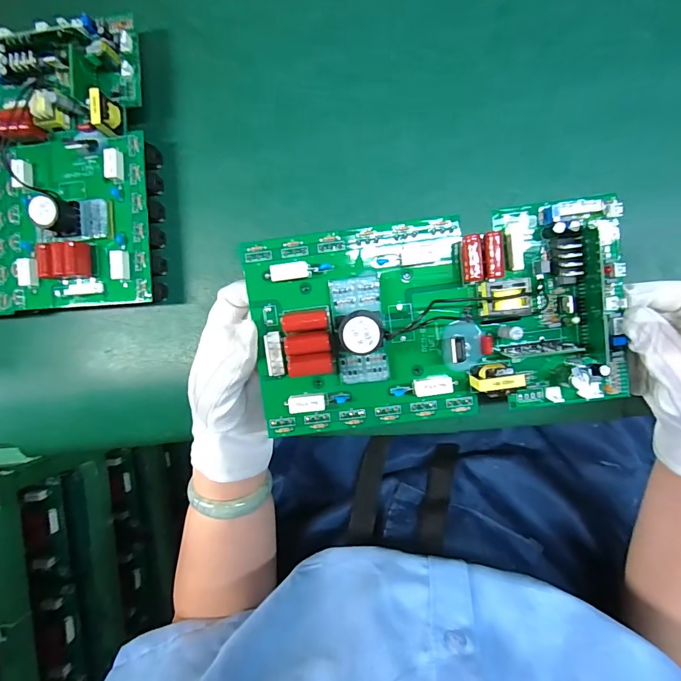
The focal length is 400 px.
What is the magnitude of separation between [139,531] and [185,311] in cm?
45.6

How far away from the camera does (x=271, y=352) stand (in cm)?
25.3

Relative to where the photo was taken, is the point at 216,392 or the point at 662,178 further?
the point at 662,178

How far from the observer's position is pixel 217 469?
29.9cm

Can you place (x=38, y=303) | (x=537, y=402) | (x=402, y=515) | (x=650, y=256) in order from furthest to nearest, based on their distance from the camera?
(x=402, y=515) > (x=38, y=303) > (x=650, y=256) > (x=537, y=402)

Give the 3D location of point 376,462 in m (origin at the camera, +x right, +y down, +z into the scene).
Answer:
(0.037, 0.127, 0.418)

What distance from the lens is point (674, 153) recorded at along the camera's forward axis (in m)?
0.301

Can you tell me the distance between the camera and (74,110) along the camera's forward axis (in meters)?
0.316

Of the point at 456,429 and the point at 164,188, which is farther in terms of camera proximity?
the point at 164,188

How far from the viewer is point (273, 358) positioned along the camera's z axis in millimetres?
253

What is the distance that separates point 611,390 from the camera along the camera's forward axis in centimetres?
25.2

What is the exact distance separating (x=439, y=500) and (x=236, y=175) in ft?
1.155

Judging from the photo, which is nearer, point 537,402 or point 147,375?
point 537,402

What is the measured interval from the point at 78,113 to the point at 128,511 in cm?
53.3

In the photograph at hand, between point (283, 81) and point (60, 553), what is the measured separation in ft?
1.872

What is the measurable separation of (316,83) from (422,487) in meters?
0.379

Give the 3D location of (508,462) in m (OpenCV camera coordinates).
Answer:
(0.180, 0.130, 0.429)

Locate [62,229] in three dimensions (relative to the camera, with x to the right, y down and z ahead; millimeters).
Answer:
(-212, -85, 306)

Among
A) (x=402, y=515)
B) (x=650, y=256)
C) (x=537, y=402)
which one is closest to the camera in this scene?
(x=537, y=402)

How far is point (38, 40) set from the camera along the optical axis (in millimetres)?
312

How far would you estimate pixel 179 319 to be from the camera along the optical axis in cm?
35.2

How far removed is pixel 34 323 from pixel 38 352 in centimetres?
2.7

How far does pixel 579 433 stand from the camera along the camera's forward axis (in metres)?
0.474
